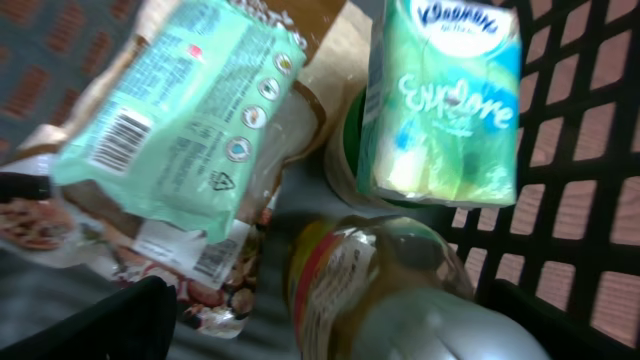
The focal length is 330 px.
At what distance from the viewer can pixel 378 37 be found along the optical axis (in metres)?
0.122

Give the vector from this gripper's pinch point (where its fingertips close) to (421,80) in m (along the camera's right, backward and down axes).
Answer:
(0.035, -0.014, -0.068)

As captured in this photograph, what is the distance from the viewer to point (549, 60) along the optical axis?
18.2 centimetres

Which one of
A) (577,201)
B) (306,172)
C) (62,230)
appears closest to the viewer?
(577,201)

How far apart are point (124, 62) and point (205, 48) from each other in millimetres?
50

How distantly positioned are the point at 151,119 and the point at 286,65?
0.075 meters

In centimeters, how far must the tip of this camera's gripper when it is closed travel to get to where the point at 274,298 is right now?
11.8

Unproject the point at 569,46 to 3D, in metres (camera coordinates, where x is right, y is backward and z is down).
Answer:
(0.133, -0.172, -0.072)

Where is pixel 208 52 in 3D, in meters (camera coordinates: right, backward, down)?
(-0.058, -0.167, -0.066)

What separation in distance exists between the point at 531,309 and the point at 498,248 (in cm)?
9.8

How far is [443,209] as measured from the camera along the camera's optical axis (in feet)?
0.702

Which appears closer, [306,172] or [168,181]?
[168,181]

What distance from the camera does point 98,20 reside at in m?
0.170

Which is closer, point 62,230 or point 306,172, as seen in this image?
point 62,230

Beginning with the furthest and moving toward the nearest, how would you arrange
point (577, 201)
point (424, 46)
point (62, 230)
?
1. point (62, 230)
2. point (577, 201)
3. point (424, 46)

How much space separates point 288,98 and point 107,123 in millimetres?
97

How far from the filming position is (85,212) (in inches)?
6.41

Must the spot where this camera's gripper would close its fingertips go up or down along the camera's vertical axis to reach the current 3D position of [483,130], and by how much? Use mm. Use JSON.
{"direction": "up", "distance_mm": 51}

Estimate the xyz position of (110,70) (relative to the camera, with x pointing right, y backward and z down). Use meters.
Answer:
(-0.117, -0.179, -0.061)

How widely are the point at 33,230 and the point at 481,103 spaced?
21.1 centimetres

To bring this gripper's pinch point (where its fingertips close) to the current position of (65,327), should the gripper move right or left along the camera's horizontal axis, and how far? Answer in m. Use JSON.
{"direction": "left", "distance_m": 0.050}

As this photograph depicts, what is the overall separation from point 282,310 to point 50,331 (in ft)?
0.497

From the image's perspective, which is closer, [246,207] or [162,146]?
[162,146]

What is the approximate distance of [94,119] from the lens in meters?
0.146

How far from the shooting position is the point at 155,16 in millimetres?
181

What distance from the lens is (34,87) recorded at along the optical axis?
151 mm

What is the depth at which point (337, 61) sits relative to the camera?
0.679 feet
